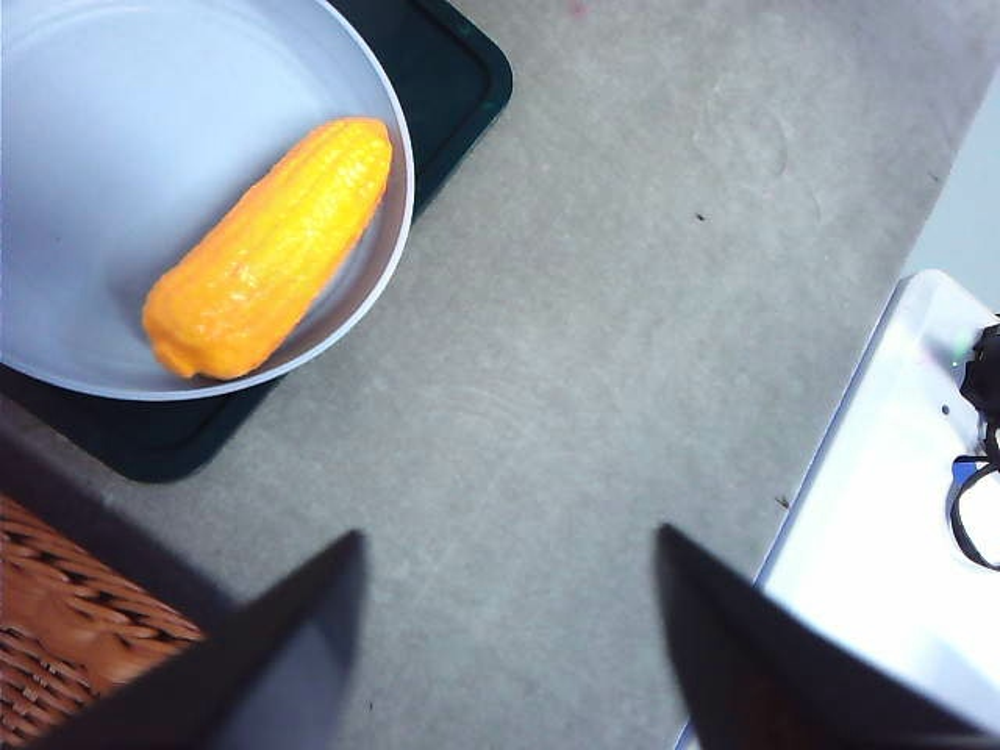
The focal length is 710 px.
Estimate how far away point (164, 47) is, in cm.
32.1
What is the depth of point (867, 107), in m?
0.453
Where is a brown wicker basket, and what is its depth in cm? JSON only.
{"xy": [69, 624], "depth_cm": 22.8}
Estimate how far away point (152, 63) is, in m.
0.318
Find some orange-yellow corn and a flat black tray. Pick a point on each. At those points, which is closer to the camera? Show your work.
Orange-yellow corn: at (267, 249), depth ≈ 26.9 cm
Flat black tray: at (453, 63), depth ≈ 36.5 cm
Compare the depths: 26.9 < 36.5
Closer to the camera: orange-yellow corn
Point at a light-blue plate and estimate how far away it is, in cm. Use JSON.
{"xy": [125, 125], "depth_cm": 31.0}
